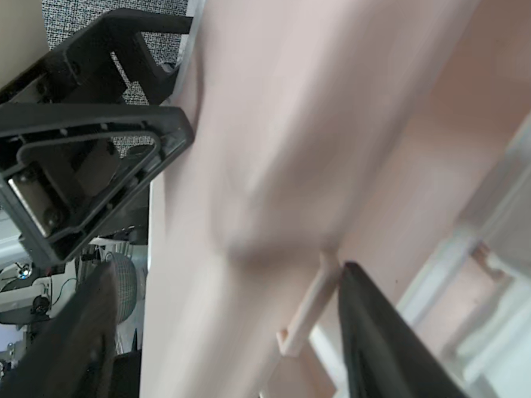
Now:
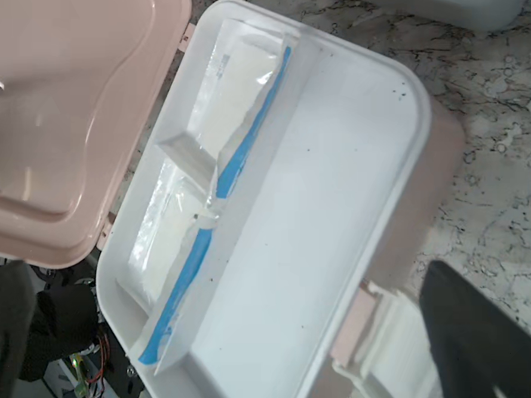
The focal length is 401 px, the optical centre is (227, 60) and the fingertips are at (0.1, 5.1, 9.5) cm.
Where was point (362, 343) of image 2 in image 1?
[473, 333]
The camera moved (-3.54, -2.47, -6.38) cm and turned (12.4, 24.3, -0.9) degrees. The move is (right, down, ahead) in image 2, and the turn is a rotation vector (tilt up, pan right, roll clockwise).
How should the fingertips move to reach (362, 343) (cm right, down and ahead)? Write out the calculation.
In image 1: (473, 333)
Lens distortion: small, but non-square pixels can throw off triangulation
Estimated depth ≈ 17.9 cm
Right of the camera ≈ 6.1 cm
Down from the camera ≈ 11.8 cm
From the fingertips = (right, down, depth) - fingertips = (6.1, 11.8, 17.9) - (0.1, 5.1, 9.5) = (6.0, 6.7, 8.4) cm
Is that point where the fingertips would close? no
